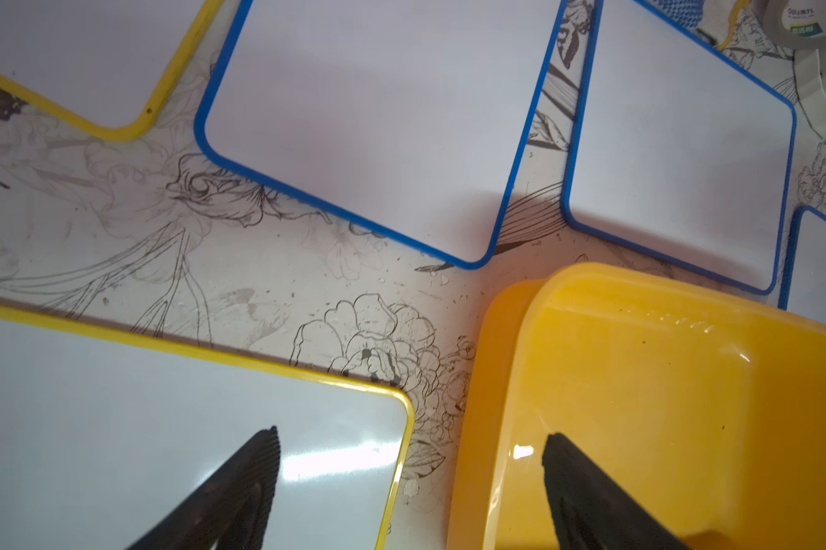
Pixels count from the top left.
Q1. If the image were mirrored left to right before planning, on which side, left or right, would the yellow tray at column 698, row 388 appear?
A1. left

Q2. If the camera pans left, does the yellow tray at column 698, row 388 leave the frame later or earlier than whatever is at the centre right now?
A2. earlier

